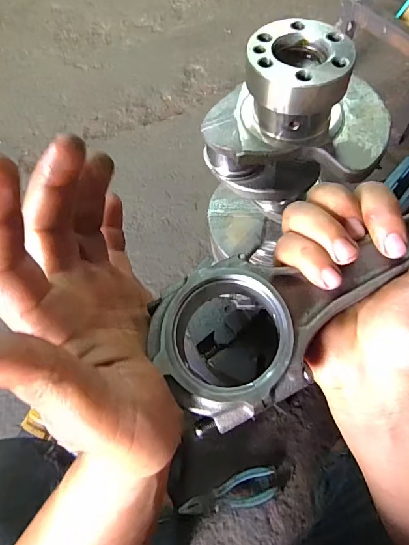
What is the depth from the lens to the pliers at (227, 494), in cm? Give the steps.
Edge pixels: (177, 508), (276, 482)
Actual span across the line of sight ≈ 19.8 cm
Span in the image = √((276 − 177)² + (508 − 482)²) = 102 px
Focal length ≈ 370 px
Distance from the camera = focal length × actual span / span in the image = 370 × 19.8 / 102 = 71.8 cm
